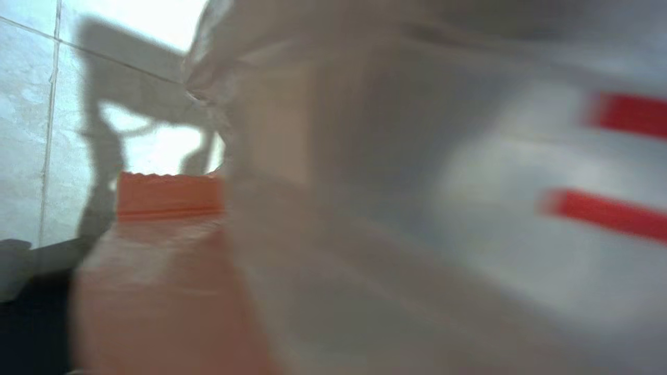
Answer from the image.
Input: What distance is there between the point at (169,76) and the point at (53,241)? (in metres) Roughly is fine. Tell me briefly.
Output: The straight-line distance between the point at (169,76) and the point at (53,241) is 0.32 metres.
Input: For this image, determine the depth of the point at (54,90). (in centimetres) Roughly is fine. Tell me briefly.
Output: The range from the camera to the point at (54,90) is 31 centimetres.
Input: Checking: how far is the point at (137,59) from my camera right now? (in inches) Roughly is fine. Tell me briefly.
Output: The point at (137,59) lies at roughly 12 inches from the camera.
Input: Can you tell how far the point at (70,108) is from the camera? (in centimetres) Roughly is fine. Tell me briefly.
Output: The point at (70,108) appears at a camera distance of 33 centimetres.
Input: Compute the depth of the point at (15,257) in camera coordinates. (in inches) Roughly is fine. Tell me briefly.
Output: In camera coordinates, the point at (15,257) has a depth of 18 inches.
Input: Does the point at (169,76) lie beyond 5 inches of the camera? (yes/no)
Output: yes
